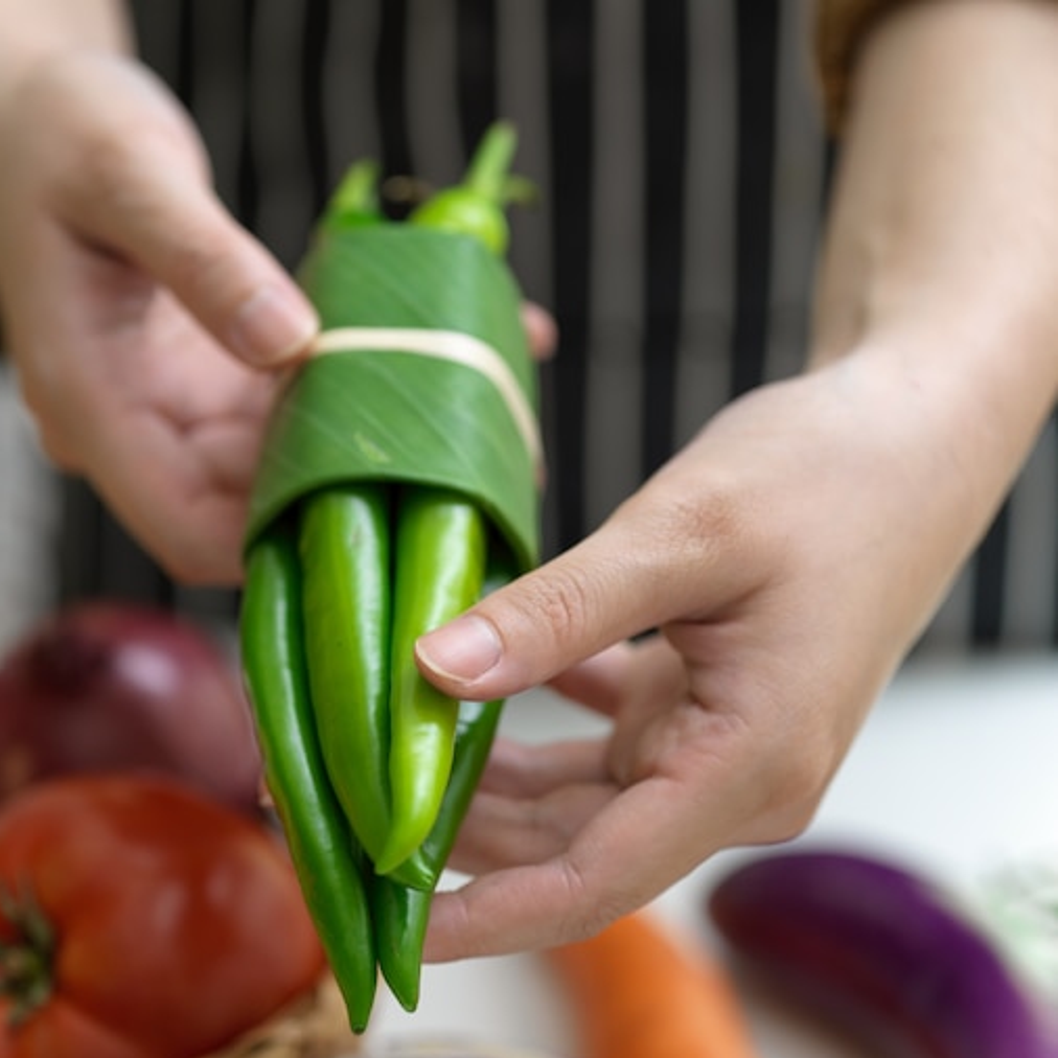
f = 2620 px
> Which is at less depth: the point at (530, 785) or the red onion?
the point at (530, 785)
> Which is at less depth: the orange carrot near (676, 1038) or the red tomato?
the red tomato
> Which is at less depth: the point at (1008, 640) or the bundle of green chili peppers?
the bundle of green chili peppers
